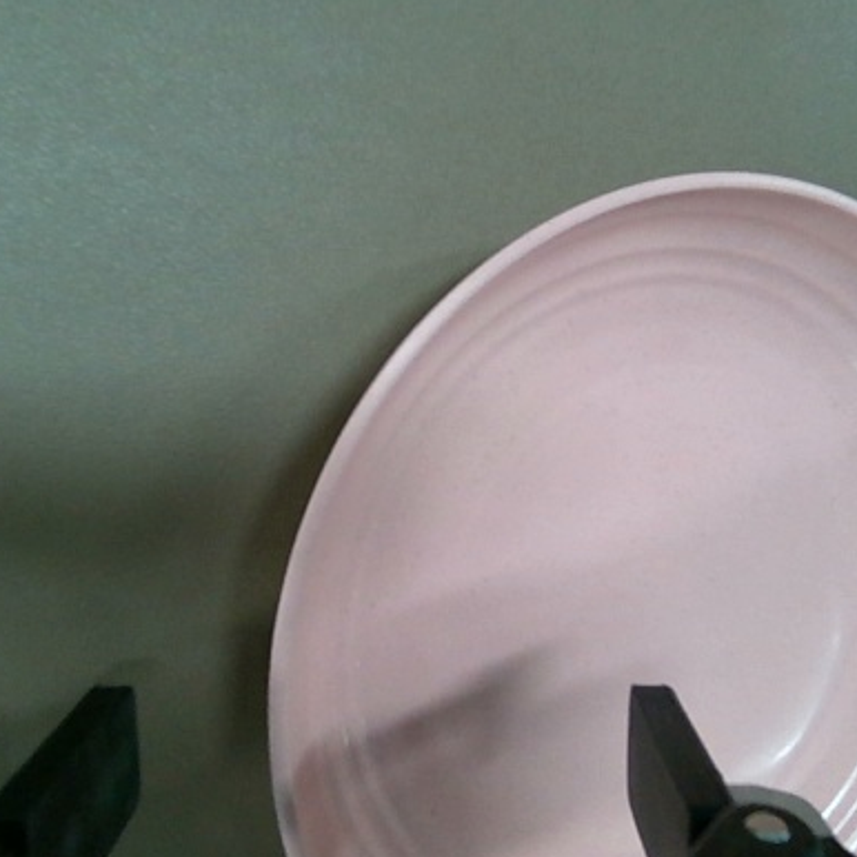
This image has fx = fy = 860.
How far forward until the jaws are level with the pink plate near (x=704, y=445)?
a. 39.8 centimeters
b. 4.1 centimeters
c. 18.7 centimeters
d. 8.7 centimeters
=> b
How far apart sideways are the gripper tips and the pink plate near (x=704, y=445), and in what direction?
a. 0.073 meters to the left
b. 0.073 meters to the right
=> b
